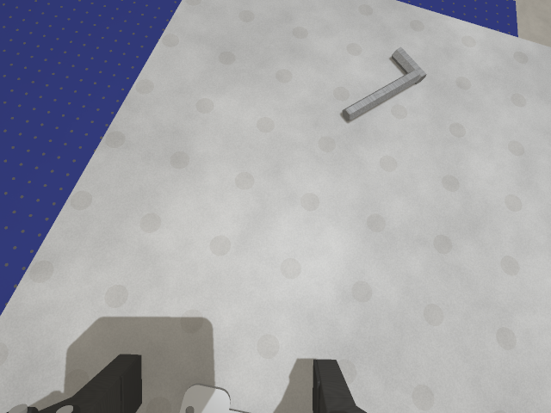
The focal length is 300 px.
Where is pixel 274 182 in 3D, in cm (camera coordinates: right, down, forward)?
(-0.1, -1.4, 17.8)

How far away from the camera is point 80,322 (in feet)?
0.483

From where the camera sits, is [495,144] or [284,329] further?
[495,144]

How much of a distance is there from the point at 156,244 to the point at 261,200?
0.062 m

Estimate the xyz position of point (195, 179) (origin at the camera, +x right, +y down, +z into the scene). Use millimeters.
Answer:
(-47, -16, 175)

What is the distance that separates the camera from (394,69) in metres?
0.212

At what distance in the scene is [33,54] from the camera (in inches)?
7.60

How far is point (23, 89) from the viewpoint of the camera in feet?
0.606

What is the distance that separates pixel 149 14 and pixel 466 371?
0.295 m

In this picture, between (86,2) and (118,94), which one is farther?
(86,2)

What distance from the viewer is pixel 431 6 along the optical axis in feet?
0.772

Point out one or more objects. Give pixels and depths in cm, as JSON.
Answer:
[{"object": "hex key", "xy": [390, 89], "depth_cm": 19.6}]

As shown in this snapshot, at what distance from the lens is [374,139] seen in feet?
0.631

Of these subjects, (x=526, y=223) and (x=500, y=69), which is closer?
(x=526, y=223)

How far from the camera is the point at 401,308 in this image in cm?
16.1

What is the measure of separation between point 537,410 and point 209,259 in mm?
185

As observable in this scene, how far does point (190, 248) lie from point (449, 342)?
0.147m

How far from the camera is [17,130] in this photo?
0.176 meters
